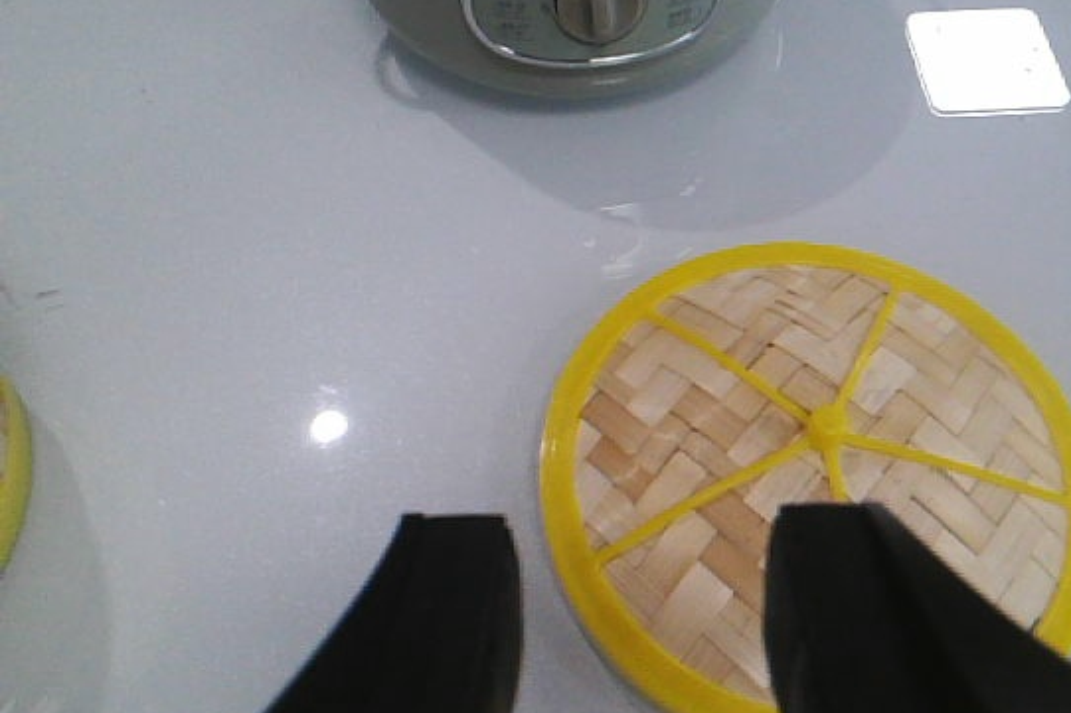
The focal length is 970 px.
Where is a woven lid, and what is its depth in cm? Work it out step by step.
Location: (771, 378)
Endpoints: (560, 572), (1057, 389)
Apparent size = sqrt((1057 - 560)**2 + (572 - 389)**2) = 530 px
Actual size ~ 22.0 cm
Depth = focal length * actual size / apparent size = 970 * 22.0 / 530 = 40.3 cm
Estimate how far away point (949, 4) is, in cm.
58.1
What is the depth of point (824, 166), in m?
0.508
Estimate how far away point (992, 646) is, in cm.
7.7
